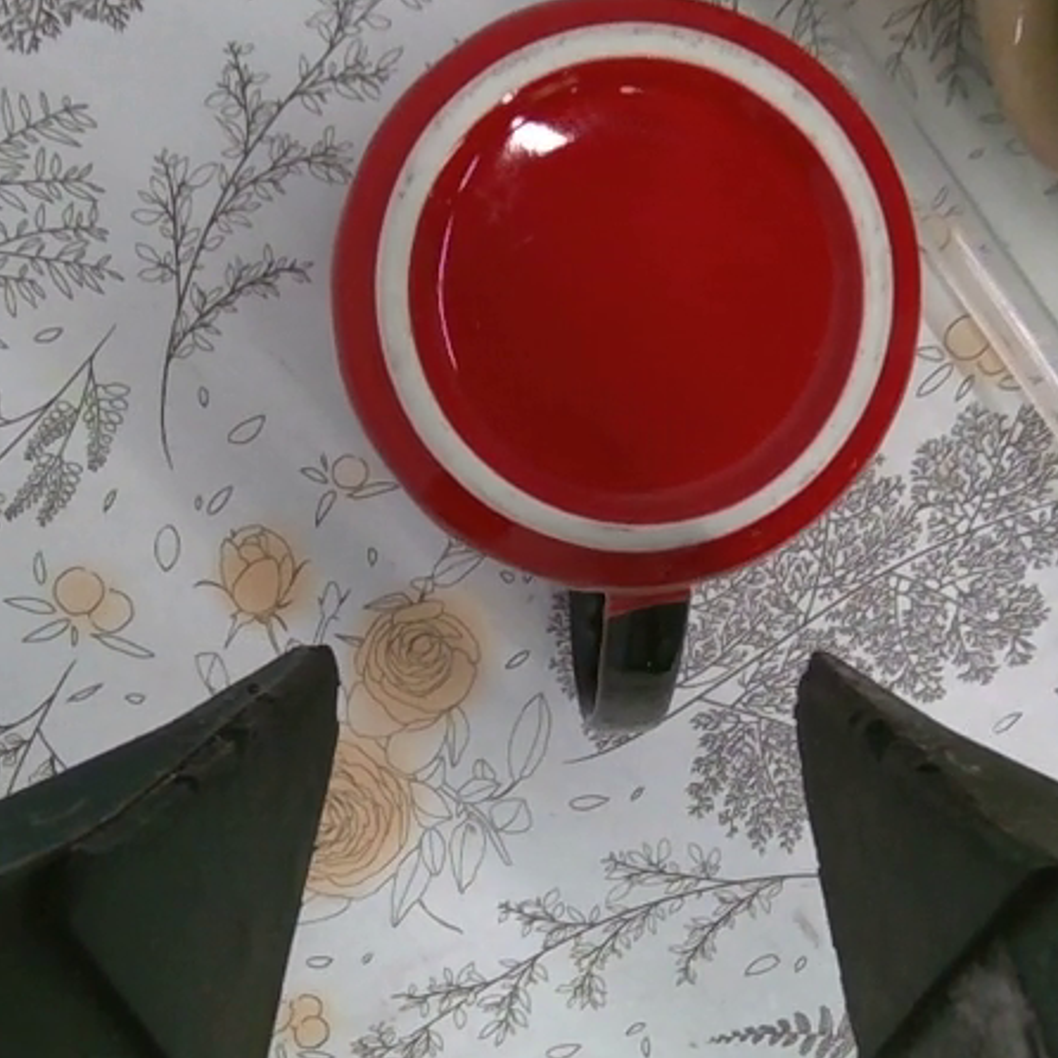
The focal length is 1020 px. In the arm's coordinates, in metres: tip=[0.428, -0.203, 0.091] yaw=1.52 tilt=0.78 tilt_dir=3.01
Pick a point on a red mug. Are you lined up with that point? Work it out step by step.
Red mug: pixel (627, 269)
Going straight down, the gripper lands at: (540, 591)
Offset right in the image ≈ 0.008 m
Offset up in the image ≈ 0.055 m
Image right, in the arm's axes = (cos(yaw), sin(yaw)) = (cos(1.52), sin(1.52)) = (0.051, 0.999)
Image up, in the arm's axes = (-sin(yaw), cos(yaw)) = (-0.999, 0.051)
Move = offset right * image right + offset up * image up = 0.008 * (0.051, 0.999) + 0.055 * (-0.999, 0.051) = (-0.055, 0.011) m
Target = tip + move = (0.428, -0.203) + (-0.055, 0.011) = (0.373, -0.192) m
Length of the move = sqrt((-0.055)^2 + 0.011^2) = 0.056 m
Lined up (within 0.02 m)? 0.056 >= 0.02, so no
